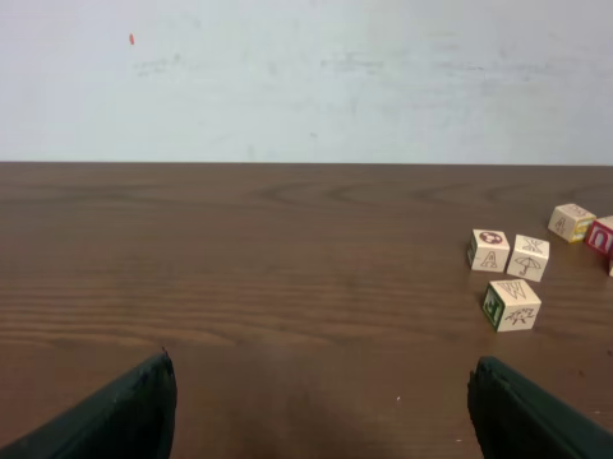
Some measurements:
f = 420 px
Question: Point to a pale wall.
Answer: [321, 77]

